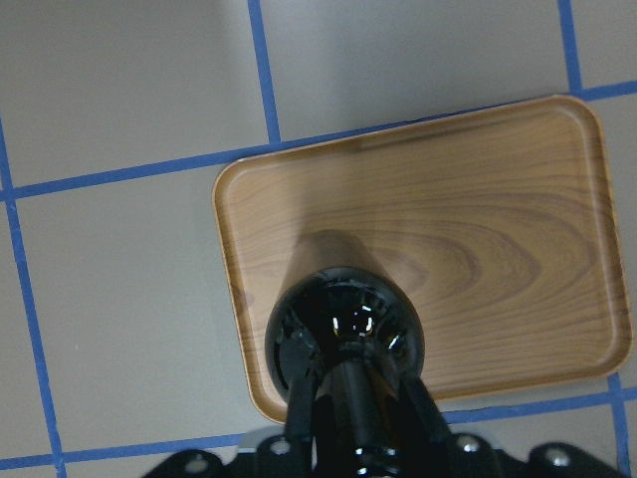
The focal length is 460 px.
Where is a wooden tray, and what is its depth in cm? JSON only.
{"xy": [483, 208], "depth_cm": 37.0}
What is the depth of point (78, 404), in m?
0.41
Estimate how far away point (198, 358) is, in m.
0.40
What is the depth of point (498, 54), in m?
0.36
